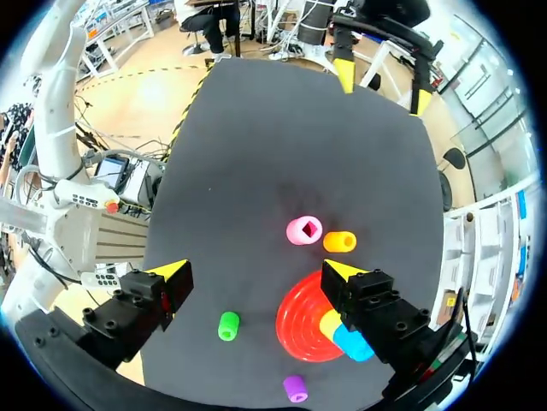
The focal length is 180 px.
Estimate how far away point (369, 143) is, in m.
0.32
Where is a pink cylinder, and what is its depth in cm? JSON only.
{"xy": [304, 230], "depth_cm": 23.7}
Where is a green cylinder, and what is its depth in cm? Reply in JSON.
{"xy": [228, 325], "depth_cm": 18.9}
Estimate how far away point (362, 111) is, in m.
0.34
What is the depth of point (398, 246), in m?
0.27
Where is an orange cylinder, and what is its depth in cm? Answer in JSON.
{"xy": [337, 241], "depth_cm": 23.2}
